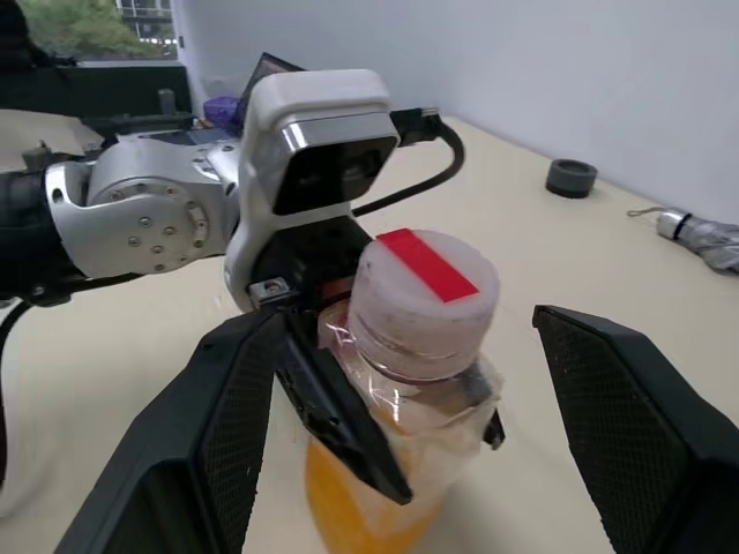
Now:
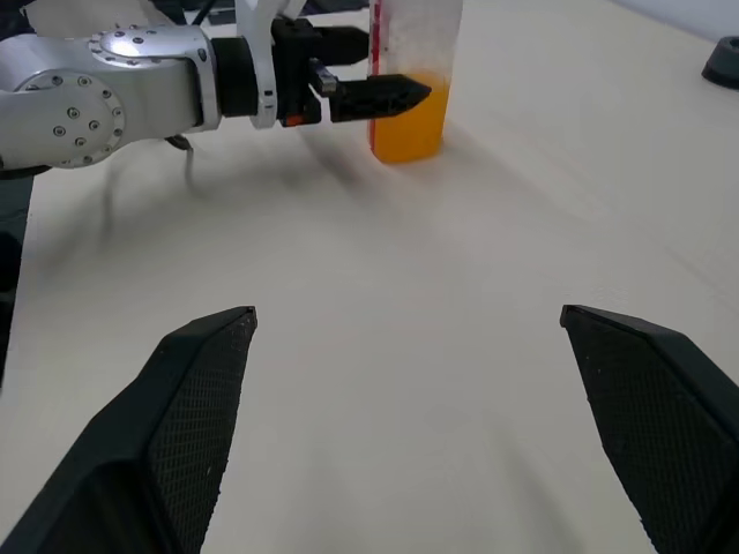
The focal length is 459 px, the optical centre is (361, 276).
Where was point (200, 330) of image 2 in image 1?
on the gripper
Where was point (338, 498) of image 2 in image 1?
[296, 523]
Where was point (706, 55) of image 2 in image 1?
[548, 171]
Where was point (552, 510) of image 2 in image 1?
[449, 509]
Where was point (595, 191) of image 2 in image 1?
hidden
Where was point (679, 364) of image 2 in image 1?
on the gripper
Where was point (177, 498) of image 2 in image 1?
on the gripper
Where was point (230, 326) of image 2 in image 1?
on the gripper
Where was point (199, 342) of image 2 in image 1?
on the gripper
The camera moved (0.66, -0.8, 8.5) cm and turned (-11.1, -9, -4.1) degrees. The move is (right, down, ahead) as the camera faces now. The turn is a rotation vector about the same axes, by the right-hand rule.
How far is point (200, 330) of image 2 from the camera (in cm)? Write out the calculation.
Same point in image 1: it moves with the camera, so can't triangulate
Estimated depth ≈ 7.9 cm
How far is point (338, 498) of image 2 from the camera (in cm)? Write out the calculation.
Same point in image 1: (296, 523)
Lens distortion: small
Without the rotation = (296, 523) rotated by (11.1, 9, 4.1) degrees = (358, 414)
Shift in y = 414 - 498 = -84 px
Pixels from centre = 414 - 276 = 138 px
Depth = (focal length × move down - pixels from centre × move ahead) / shift = (459 × (-0.8) - 138 × 8.5) / (-84) = (-367.2 - 1173) / (-84) = -1540.2 / (-84) = 18.3 cm
